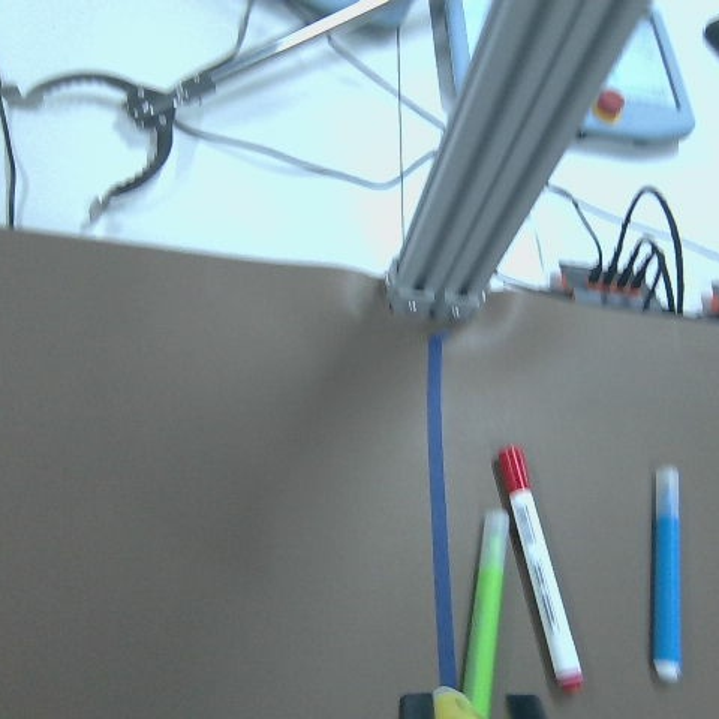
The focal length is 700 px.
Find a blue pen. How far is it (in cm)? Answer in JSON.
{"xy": [667, 587], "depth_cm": 45.4}
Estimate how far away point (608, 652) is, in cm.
43.1
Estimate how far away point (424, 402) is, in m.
0.488
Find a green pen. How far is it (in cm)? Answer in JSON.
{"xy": [487, 602], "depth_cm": 42.0}
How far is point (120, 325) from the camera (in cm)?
45.6
